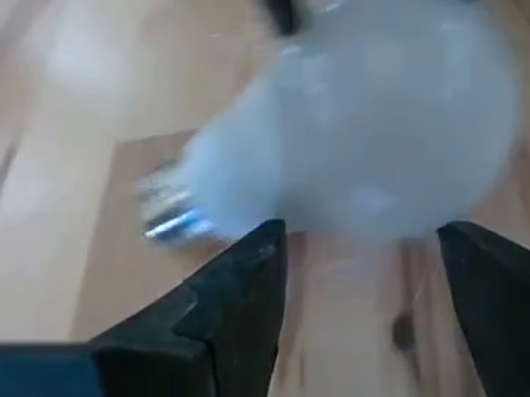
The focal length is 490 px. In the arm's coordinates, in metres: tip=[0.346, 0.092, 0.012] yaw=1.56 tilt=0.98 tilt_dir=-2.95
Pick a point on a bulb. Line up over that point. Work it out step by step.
Bulb: at (358, 144)
Where the gripper would land: (385, 269)
Gap right in the image ≈ 0.002 m
Gap up in the image ≈ 0.011 m
Image right, in the arm's axes = (cos(yaw), sin(yaw)) = (cos(1.56), sin(1.56)) = (0.011, 1.000)
Image up, in the arm's axes = (-sin(yaw), cos(yaw)) = (-1.000, 0.011)
Move = gap right × image right + gap up × image up = 0.002 × (0.011, 1.000) + 0.011 × (-1.000, 0.011) = (-0.011, 0.002) m
Target = tip + move = (0.346, 0.092) + (-0.011, 0.002) = (0.335, 0.094) m
Length of the move = √((-0.011)² + 0.002²) = 0.011 m
Lined up before moving (within 0.02 m)? 0.011 < 0.02, so yes
